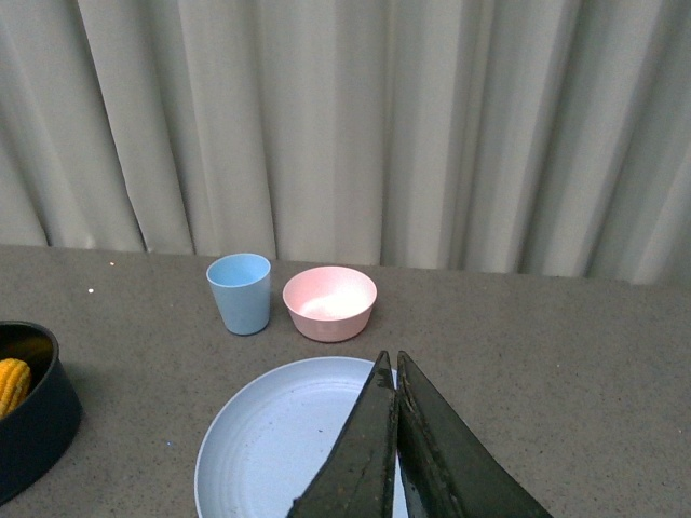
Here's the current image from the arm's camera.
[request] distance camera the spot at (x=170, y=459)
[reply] About 15.8 inches.
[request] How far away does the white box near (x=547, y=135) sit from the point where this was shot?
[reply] White box not visible.
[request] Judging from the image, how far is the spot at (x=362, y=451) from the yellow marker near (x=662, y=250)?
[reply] No yellow marker visible.
